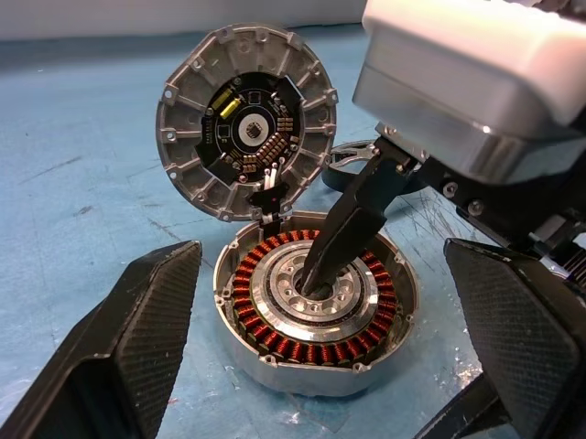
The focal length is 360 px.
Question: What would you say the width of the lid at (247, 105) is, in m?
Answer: 0.087 meters wide.

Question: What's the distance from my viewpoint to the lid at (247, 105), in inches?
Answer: Looks like 6.7 inches.

